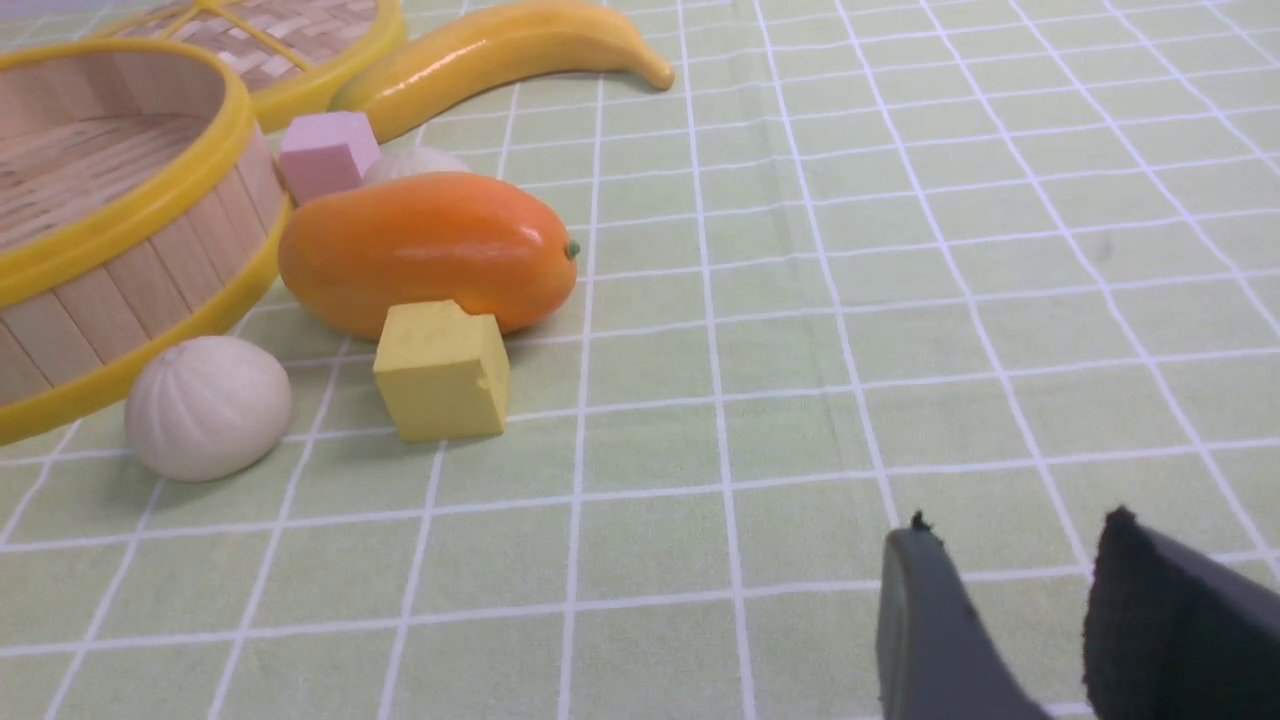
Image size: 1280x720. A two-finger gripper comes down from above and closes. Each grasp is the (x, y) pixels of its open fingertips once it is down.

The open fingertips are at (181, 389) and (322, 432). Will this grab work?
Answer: Yes

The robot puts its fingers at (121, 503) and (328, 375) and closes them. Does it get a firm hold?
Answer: Yes

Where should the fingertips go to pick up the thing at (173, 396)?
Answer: [[106, 513], [327, 355]]

